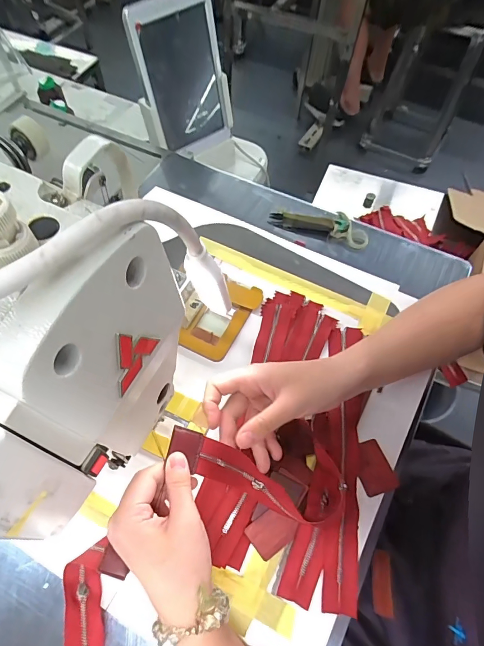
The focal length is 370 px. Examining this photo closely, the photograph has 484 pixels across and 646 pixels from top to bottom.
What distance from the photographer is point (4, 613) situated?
0.863ft

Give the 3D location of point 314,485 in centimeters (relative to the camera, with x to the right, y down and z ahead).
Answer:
(7.0, 16.0, 34.1)

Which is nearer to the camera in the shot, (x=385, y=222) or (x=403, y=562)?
(x=403, y=562)

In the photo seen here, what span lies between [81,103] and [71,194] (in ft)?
3.12

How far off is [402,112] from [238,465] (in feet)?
8.30

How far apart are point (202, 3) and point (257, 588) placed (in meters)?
0.83

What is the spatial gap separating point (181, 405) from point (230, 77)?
242.2 cm

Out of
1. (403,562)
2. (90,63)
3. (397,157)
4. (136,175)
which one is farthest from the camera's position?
(397,157)

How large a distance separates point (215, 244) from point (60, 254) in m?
0.39

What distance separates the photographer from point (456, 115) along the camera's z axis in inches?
84.12

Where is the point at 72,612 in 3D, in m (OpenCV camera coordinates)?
(-0.143, 0.243, 0.258)

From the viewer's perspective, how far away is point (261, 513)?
319 millimetres

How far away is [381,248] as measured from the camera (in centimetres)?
53.0

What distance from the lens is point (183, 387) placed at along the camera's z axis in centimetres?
39.5

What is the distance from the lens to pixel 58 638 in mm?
260

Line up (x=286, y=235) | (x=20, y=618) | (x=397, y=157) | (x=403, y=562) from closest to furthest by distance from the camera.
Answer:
(x=20, y=618) < (x=403, y=562) < (x=286, y=235) < (x=397, y=157)

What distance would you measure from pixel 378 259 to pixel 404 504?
0.32 metres

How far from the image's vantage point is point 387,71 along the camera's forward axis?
7.607ft

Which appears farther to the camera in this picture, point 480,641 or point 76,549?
point 76,549

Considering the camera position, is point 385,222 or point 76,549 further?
point 385,222

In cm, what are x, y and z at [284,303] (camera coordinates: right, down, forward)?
(4.8, -1.7, 45.5)

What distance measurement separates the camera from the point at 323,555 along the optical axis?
31.0 cm

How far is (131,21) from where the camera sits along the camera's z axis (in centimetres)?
63.3
